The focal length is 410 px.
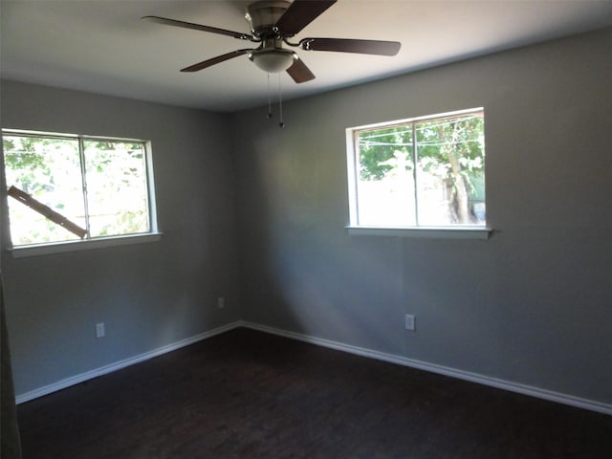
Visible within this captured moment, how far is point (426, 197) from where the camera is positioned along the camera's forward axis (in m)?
3.32

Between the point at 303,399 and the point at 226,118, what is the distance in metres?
3.01

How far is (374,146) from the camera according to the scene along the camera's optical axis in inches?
141

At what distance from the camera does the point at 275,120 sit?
13.7 ft

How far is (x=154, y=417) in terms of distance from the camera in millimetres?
2777

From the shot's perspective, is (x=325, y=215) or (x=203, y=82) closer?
(x=203, y=82)

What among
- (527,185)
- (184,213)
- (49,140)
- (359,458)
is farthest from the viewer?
(184,213)

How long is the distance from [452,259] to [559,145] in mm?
1037

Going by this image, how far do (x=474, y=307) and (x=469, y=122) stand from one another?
1.37 m

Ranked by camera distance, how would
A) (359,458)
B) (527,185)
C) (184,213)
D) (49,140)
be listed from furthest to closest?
(184,213) > (49,140) > (527,185) > (359,458)

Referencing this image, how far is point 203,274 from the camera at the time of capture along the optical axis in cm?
431

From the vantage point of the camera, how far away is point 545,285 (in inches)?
108

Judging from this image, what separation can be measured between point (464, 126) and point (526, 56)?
0.59 m

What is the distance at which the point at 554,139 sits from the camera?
2641 mm

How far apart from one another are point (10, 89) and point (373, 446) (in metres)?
3.44

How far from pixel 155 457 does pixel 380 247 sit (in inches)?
86.7

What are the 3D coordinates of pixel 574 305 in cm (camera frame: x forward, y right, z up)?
(265, 172, -49)

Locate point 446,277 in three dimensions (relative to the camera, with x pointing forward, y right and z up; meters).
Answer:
(3.16, 1.08, -0.37)

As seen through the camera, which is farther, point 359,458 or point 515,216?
point 515,216

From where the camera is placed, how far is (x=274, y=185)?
13.9ft

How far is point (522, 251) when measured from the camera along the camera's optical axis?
281cm

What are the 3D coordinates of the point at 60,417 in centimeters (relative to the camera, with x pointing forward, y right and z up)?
(281, -168, -128)
